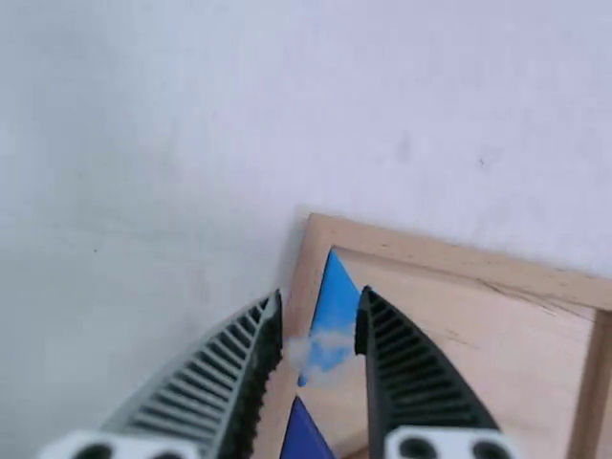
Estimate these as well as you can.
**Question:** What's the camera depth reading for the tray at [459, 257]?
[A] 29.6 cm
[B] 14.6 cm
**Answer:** B

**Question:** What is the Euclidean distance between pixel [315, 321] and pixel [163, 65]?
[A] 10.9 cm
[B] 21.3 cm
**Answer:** A

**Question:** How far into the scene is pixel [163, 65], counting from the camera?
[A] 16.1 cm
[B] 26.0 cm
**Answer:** A

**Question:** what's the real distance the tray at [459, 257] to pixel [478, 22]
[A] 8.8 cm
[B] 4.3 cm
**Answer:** A

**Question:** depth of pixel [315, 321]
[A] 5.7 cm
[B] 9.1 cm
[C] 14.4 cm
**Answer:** C

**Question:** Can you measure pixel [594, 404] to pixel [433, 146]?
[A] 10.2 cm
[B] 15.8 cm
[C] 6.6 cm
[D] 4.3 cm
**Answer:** A

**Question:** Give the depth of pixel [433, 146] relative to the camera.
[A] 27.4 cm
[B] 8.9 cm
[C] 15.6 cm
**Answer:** C

